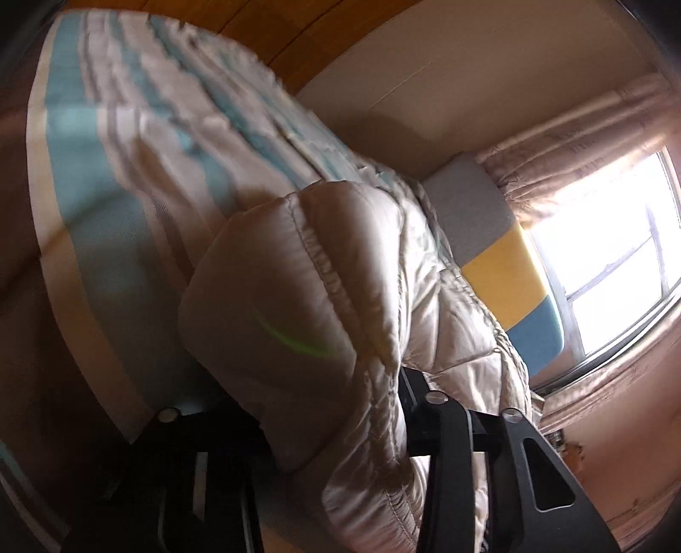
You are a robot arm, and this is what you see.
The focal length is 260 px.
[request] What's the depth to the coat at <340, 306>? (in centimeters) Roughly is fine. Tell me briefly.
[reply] I'd estimate 7 centimetres.
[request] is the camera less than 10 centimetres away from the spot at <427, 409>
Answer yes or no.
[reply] Yes.
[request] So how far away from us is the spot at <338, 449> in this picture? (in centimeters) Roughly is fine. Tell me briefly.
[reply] Around 6 centimetres.
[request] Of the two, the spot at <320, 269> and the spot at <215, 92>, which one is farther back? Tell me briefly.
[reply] The spot at <215, 92> is the more distant one.
